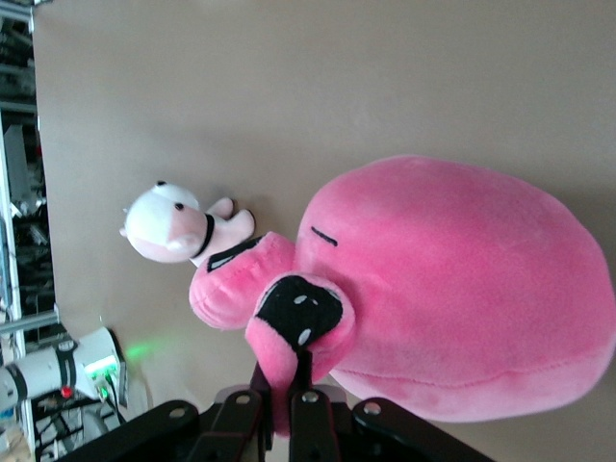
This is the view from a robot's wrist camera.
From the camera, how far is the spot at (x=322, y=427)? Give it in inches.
3.8in
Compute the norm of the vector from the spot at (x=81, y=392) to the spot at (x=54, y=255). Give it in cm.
71.1cm
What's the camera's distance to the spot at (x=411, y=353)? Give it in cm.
17.0cm
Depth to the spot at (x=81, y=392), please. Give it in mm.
1056mm
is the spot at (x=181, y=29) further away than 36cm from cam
Yes
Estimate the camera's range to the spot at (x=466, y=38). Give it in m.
0.343m
